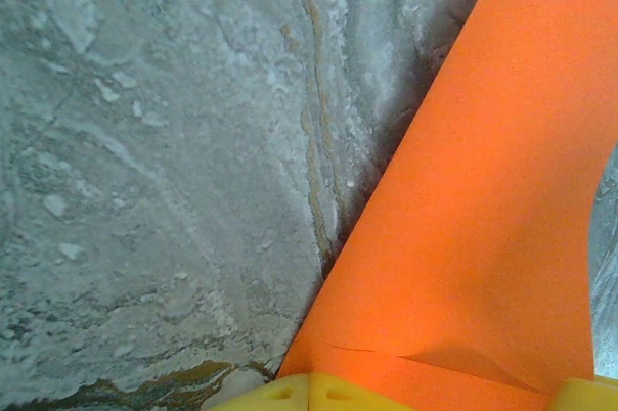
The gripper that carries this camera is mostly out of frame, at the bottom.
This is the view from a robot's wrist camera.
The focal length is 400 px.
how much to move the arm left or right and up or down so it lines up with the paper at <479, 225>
Right by 4.7 cm, then up by 3.0 cm
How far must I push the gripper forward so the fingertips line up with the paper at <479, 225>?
3.3 cm
